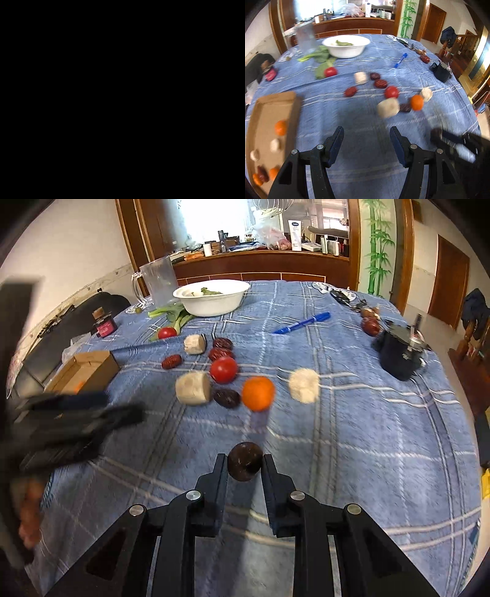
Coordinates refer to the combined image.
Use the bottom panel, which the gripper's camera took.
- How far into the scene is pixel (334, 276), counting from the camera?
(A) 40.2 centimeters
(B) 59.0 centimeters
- (B)
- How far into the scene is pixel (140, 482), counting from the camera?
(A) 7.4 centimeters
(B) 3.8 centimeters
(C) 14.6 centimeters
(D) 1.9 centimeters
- (C)
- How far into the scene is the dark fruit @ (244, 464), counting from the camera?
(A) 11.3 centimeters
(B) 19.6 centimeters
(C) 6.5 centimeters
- (A)
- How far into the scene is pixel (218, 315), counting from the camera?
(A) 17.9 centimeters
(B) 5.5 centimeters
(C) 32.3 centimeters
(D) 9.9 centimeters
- (C)
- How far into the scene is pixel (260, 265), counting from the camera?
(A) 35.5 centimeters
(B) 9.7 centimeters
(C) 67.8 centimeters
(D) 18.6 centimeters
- (C)
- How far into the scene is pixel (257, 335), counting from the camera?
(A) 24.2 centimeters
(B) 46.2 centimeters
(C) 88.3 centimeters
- (A)
